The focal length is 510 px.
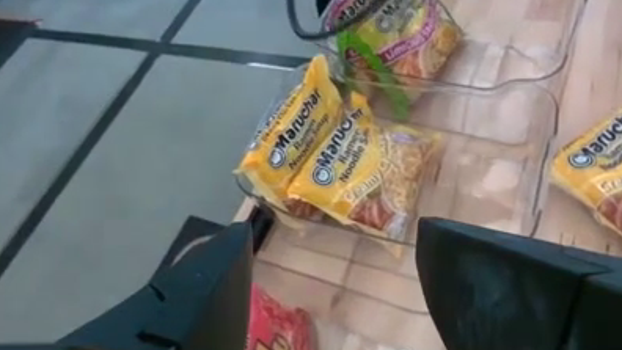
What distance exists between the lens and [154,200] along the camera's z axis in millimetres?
1728

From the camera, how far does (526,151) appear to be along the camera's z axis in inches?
21.12

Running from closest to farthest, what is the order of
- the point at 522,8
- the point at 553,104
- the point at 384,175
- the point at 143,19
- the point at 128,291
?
the point at 384,175 → the point at 553,104 → the point at 522,8 → the point at 128,291 → the point at 143,19

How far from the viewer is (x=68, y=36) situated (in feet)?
8.254

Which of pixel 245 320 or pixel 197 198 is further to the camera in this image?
pixel 197 198

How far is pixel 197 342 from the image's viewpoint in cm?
6.8

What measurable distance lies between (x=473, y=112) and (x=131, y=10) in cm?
234.8

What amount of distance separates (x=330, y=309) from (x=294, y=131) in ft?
0.570

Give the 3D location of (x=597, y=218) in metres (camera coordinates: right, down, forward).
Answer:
(0.250, 0.038, 0.456)

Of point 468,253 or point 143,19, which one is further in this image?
point 143,19

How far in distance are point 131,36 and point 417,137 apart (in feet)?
7.125

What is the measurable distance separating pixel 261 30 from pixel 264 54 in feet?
0.532

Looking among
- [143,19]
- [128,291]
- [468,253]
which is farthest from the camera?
[143,19]

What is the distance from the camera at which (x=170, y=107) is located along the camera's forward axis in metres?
1.991

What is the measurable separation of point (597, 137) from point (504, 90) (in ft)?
0.431

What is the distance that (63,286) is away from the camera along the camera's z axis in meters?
1.606

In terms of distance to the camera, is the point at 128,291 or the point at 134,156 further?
the point at 134,156

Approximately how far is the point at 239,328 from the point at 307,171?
1.305 feet

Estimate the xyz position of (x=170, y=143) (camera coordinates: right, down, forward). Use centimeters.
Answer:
(-52.6, -11.8, 187.0)

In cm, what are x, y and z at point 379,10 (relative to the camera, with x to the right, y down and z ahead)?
(7.5, -18.2, 55.7)

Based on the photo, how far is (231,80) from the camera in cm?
199.1

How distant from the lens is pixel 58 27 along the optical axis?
2.600m

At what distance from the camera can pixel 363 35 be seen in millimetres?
554
